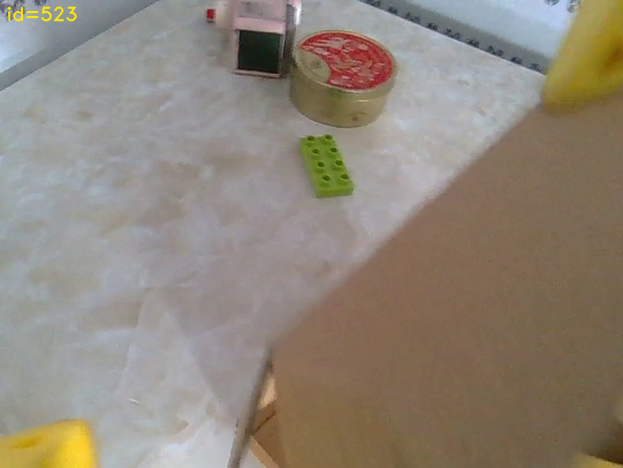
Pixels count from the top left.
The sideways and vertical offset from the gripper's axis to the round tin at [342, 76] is 6.7 cm right and 5.8 cm up.
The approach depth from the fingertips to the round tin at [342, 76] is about 37.6 cm.
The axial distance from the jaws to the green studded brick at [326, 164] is 31.7 cm.
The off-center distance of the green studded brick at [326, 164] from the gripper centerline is 4.9 cm right.
